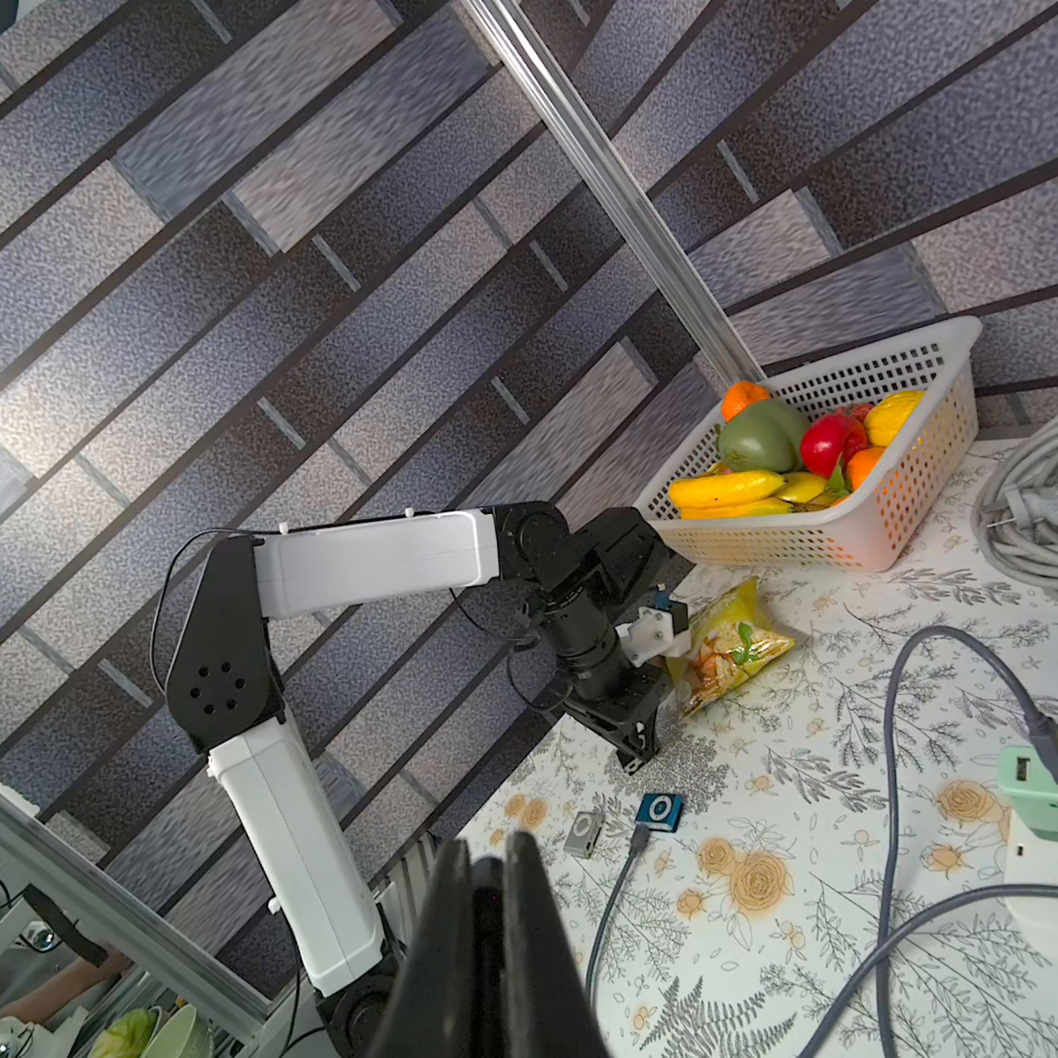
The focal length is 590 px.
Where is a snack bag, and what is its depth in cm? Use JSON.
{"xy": [739, 641], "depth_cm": 57.1}
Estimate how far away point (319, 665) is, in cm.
74.1
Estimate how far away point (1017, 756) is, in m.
0.304
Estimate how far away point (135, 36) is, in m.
0.642
